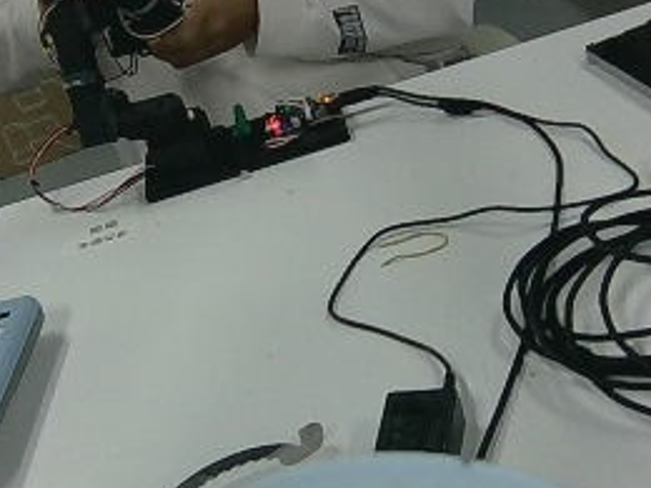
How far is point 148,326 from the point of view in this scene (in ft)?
2.978

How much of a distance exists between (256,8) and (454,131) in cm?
35.7

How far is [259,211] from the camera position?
100.7cm

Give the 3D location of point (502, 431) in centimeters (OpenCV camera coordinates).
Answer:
(10.7, 11.4, 71.1)

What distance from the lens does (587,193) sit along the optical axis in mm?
890

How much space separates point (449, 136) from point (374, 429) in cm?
35.8

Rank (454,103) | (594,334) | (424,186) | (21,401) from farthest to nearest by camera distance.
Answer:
(454,103)
(424,186)
(21,401)
(594,334)

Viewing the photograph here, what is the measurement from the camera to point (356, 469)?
0.138 meters

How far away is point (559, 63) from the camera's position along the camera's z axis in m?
1.077

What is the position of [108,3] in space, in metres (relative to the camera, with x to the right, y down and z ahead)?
(-0.202, -0.224, 1.083)

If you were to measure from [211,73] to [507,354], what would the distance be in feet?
2.132

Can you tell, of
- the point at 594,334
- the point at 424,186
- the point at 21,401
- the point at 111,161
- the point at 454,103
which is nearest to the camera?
the point at 594,334

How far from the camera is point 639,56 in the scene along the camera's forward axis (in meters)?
1.022

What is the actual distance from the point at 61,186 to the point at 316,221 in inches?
13.24

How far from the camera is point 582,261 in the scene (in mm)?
812

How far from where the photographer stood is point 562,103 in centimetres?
101.6

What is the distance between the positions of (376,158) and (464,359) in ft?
0.977

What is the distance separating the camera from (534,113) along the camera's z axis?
1.011 metres

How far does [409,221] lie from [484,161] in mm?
94

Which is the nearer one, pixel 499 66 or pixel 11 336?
pixel 11 336

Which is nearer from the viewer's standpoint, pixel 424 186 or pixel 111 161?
pixel 424 186

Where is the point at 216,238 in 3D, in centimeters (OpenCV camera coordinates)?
(-9.3, -0.4, 99.0)

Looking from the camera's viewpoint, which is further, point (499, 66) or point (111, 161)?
point (111, 161)
